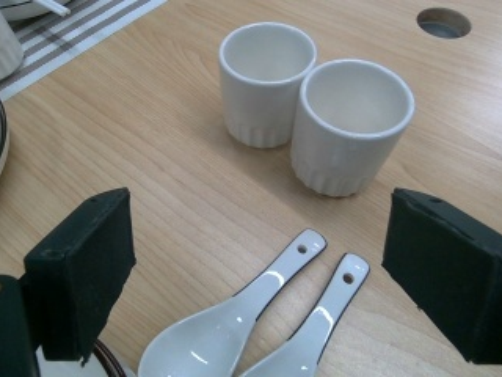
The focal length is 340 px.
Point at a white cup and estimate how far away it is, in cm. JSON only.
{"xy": [355, 112], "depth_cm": 22.6}
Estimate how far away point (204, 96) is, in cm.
29.1
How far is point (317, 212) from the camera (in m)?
0.231
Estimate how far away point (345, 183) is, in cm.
21.5
